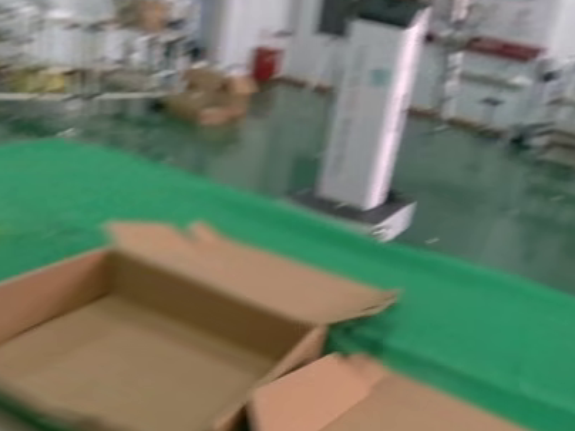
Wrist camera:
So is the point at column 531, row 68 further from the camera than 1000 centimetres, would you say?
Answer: No.
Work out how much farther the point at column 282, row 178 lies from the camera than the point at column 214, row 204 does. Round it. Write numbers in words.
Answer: Three hundred three centimetres.
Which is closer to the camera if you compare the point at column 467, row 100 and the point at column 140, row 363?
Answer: The point at column 140, row 363.
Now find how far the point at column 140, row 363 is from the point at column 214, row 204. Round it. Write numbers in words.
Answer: Forty-five centimetres.
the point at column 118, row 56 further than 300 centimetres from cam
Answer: Yes.
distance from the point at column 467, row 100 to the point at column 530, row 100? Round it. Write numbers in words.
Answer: Seventy centimetres.
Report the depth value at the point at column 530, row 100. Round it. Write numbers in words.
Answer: Six hundred thirteen centimetres.
